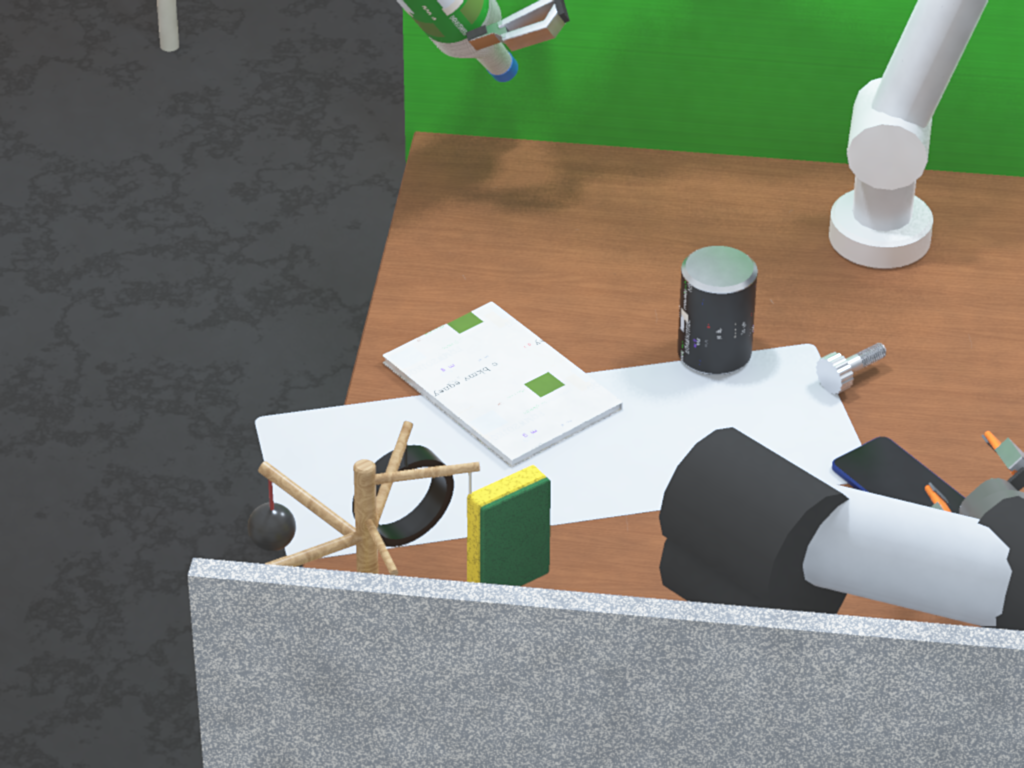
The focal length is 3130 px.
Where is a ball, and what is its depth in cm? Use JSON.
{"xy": [271, 527], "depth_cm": 271.9}
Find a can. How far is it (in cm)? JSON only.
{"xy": [717, 310], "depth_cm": 302.8}
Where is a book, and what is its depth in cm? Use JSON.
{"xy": [502, 383], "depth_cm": 305.8}
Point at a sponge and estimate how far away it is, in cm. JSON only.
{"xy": [509, 529], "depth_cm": 264.4}
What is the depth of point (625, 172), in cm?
335.1
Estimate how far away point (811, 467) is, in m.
2.98
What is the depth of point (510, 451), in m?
2.98
